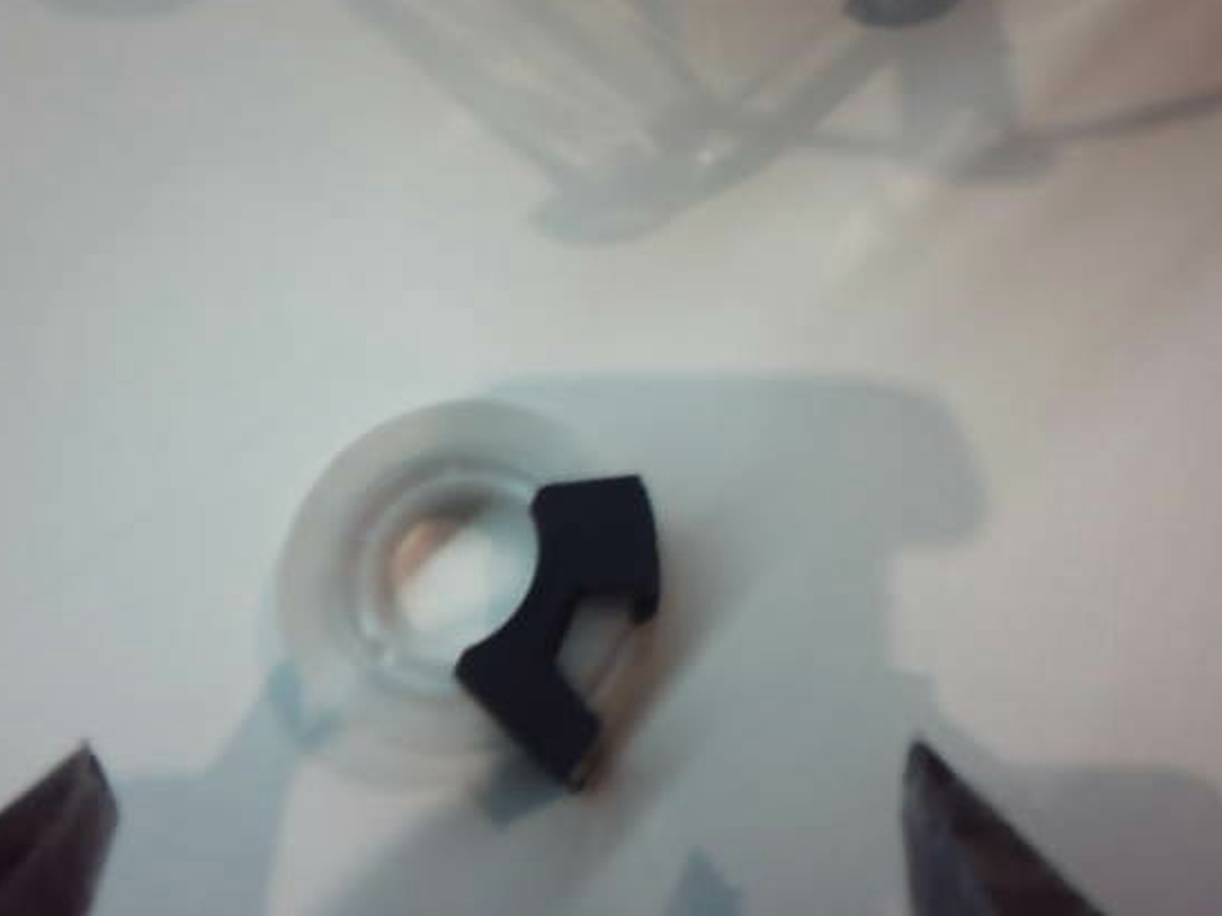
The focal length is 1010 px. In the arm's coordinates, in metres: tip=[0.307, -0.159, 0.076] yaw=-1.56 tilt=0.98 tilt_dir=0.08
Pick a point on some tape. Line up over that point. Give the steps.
Tape: pixel (452, 604)
Spot straight below the gripper: (560, 822)
Error right in the picture ~ -0.017 m
Error up in the picture ~ 0.029 m
Picture right, in the arm's axes = (cos(yaw), sin(yaw)) = (cos(-1.56), sin(-1.56)) = (0.011, -1.000)
Picture up, in the arm's axes = (-sin(yaw), cos(yaw)) = (1.000, 0.011)
Move = error right * picture right + error up * picture up = -0.017 * (0.011, -1.000) + 0.029 * (1.000, 0.011) = (0.029, 0.017) m
New position = tip + move = (0.307, -0.159) + (0.029, 0.017) = (0.336, -0.142) m
Length of the move = sqrt(0.029**2 + 0.017**2) = 0.034 m
Lined up before the move (within 0.02 m)? 0.034 >= 0.02, so no
